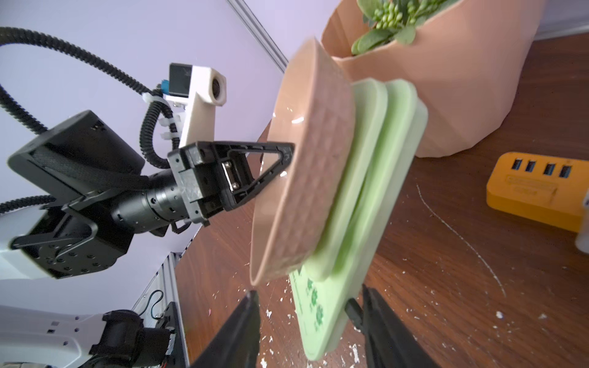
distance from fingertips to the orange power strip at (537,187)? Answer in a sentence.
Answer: The gap from the gripper tips to the orange power strip at (537,187) is around 23.1 centimeters.
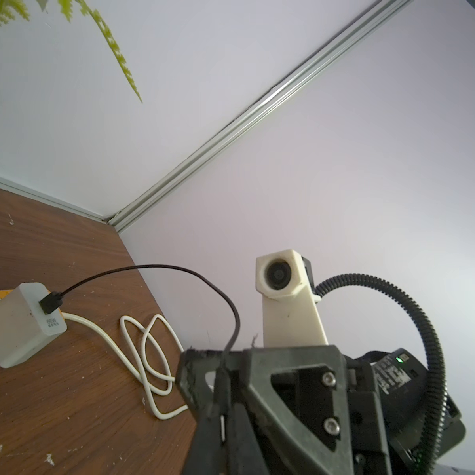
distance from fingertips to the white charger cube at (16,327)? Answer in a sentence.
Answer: The gap from the gripper tips to the white charger cube at (16,327) is around 21.3 centimeters.
